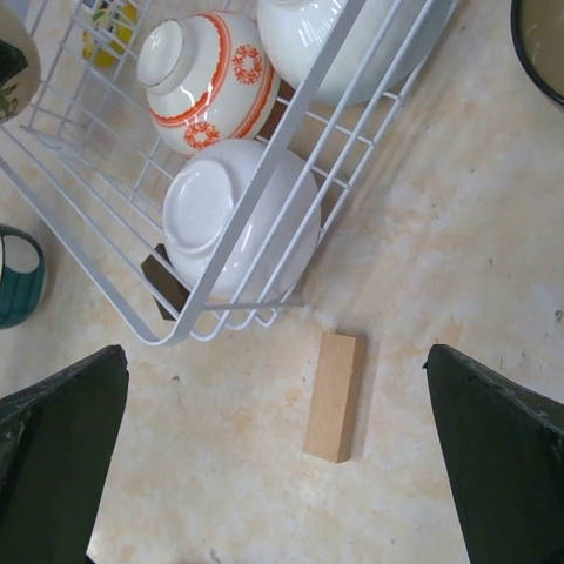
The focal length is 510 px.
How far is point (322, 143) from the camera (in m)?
0.257
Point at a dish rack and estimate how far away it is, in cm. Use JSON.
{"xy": [84, 158], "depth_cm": 54.2}
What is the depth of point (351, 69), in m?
0.281
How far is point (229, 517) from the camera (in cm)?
35.7
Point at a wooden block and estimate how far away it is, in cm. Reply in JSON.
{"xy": [343, 349], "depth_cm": 30.6}
